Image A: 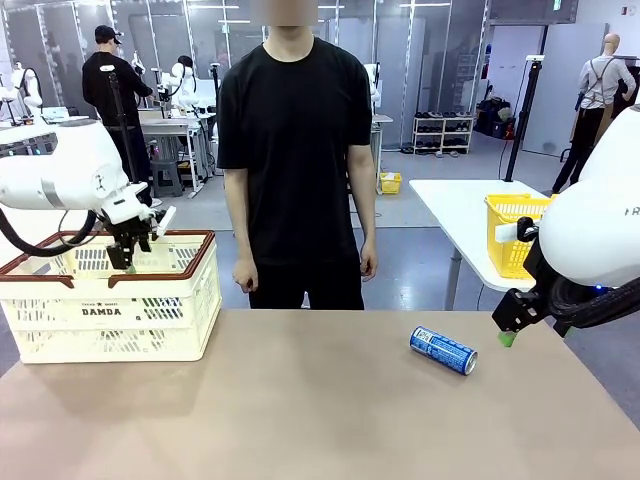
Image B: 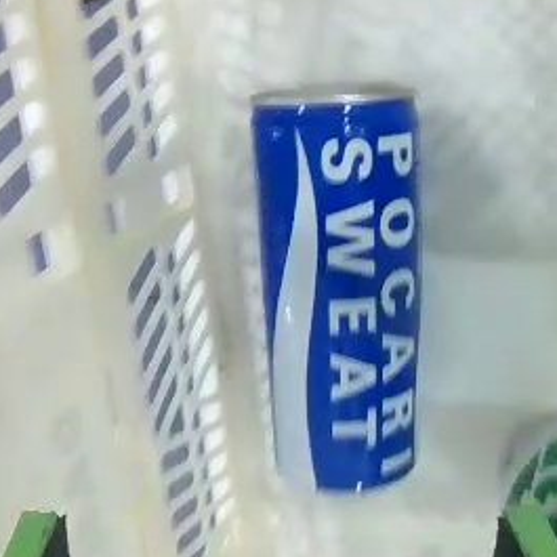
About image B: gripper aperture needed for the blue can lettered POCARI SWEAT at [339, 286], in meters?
Around 0.045 metres.

